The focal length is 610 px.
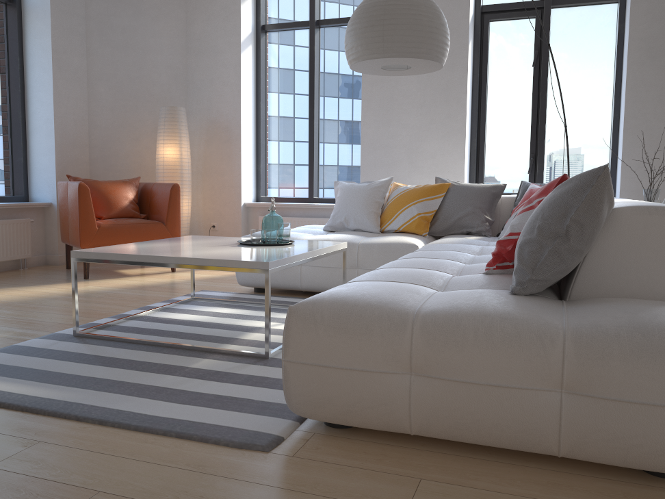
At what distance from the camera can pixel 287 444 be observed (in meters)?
1.84

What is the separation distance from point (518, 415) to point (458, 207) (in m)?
2.92

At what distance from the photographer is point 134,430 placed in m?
1.92

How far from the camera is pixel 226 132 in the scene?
6347 mm

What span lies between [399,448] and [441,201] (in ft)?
9.75

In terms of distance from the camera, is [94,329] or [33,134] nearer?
[94,329]

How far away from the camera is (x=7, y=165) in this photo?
5.75m

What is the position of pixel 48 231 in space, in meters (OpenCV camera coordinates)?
(-2.72, -0.18, 5.80)

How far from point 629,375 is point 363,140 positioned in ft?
14.9

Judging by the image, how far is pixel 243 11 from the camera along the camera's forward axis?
6.23 m

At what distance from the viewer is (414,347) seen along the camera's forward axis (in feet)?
5.77

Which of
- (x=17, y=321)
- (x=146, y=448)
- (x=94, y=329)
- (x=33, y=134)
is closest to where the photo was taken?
(x=146, y=448)

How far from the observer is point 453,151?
18.3 feet

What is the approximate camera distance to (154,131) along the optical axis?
6364 millimetres

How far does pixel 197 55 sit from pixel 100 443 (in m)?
5.31

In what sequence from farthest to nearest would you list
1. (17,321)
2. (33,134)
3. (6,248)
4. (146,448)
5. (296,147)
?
(296,147) > (33,134) > (6,248) > (17,321) > (146,448)

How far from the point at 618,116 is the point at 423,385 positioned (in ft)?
15.0

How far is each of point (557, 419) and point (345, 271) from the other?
6.98 feet

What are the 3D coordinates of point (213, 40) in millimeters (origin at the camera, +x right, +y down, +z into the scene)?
(-1243, -2174, 6302)

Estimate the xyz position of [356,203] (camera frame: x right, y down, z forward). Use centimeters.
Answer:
(19, -36, 469)

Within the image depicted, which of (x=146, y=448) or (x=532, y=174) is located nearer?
(x=146, y=448)

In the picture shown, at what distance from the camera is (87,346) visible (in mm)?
2873

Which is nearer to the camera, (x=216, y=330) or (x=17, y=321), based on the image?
(x=216, y=330)
